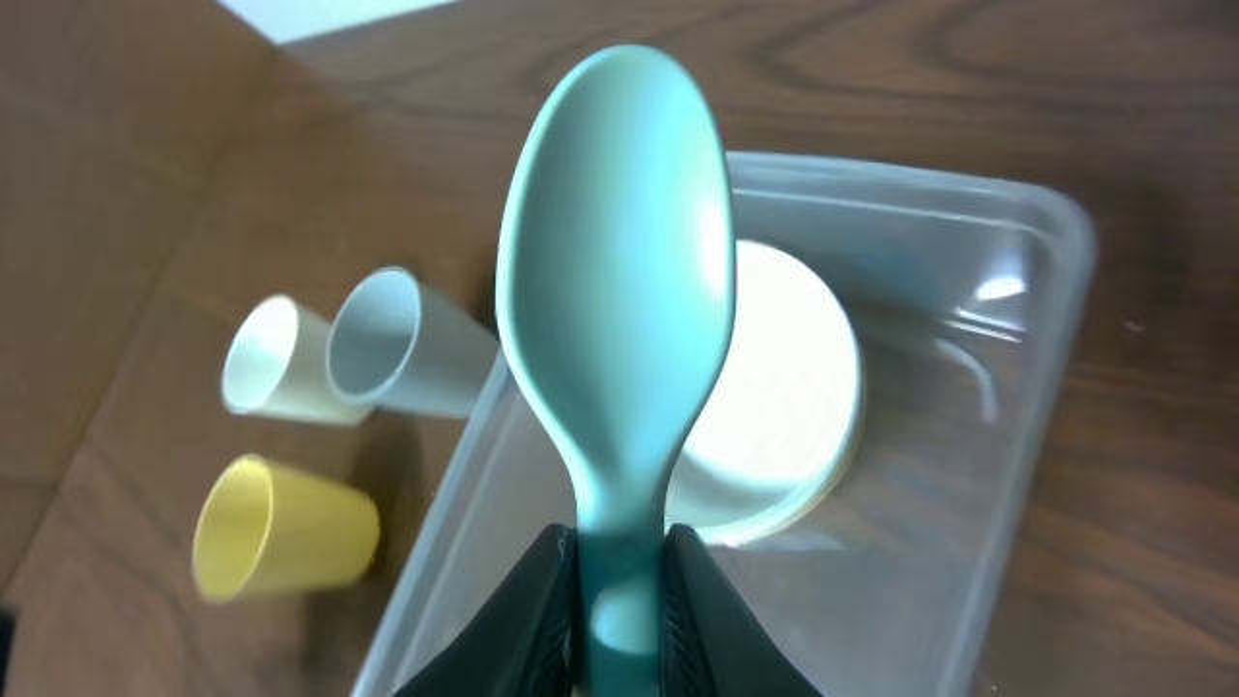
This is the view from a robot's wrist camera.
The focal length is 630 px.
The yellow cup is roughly 6.8cm across.
